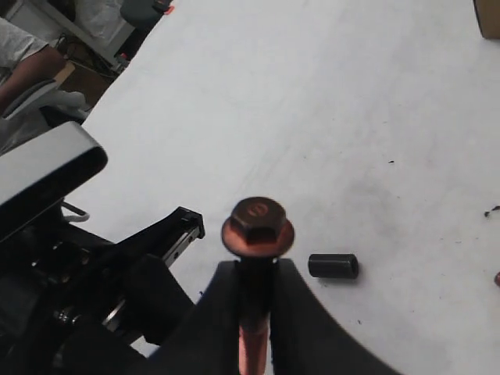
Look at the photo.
Work out how far the loose sleeve is from the camera's viewpoint. (in inches) Digits only.
11.0

Would the loose sleeve make it through a 2 inches-wide passage? Return a boolean.
True

Figure out the length of the loose sleeve. (in inches) Digits only.
1.5

